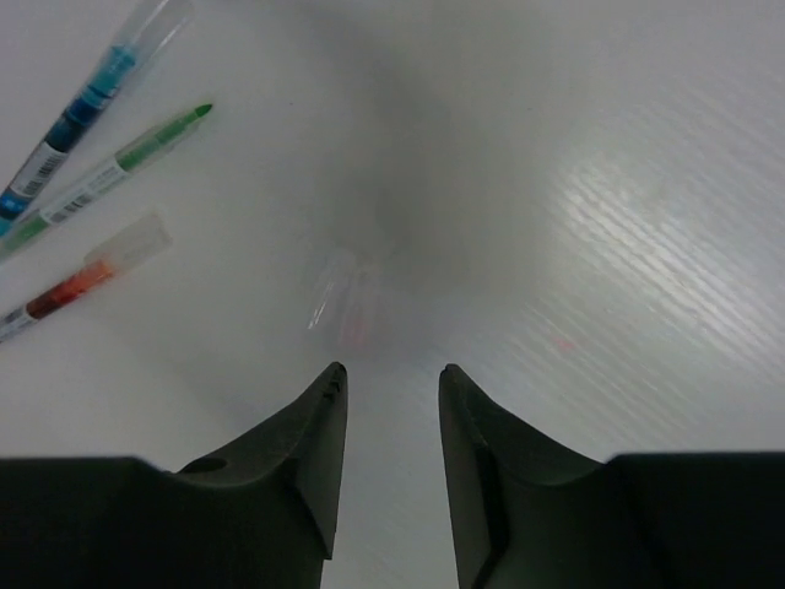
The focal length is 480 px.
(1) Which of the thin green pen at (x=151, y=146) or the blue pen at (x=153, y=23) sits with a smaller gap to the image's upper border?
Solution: the blue pen
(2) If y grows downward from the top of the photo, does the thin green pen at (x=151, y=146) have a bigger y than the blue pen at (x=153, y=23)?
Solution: yes
